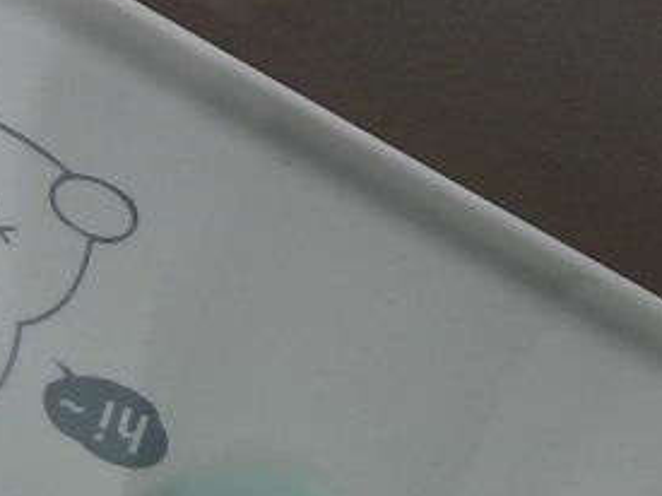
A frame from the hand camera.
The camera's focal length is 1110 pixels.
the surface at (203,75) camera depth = 8.8 inches
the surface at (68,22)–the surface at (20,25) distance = 0.4 inches
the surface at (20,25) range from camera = 8.7 inches
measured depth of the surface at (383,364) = 9.3 inches
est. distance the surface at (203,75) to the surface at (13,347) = 2.8 inches
